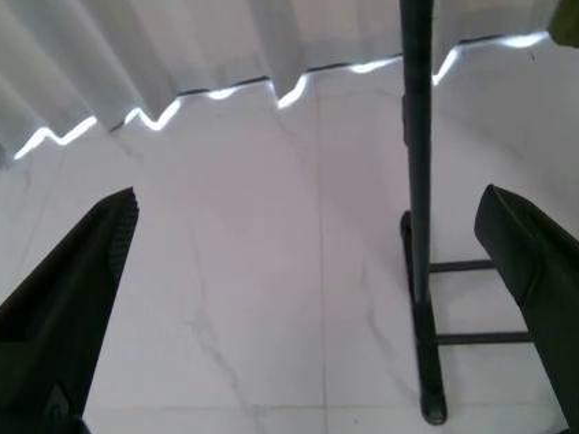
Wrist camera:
**Question:** Which is more close to camera, the surface at (533, 14) or the surface at (242, 362)?
**Answer:** the surface at (242, 362)

**Question:** Find the depth of the surface at (451, 48).
**Answer:** approximately 1169 millimetres

**Question:** Estimate the camera's range to the surface at (186, 208).
**Answer:** approximately 1131 millimetres

**Question:** Find the distance between the surface at (6, 73) and the camera.
**Answer:** approximately 1191 millimetres

**Question:** Depth to the surface at (315, 169), please.
**Answer:** approximately 1105 millimetres

**Question:** I'm checking: the surface at (78, 58) further than 2000 millimetres from the camera?
**Answer:** no

**Question:** The surface at (315, 169) to the surface at (451, 48), how far?
**Answer:** approximately 487 millimetres

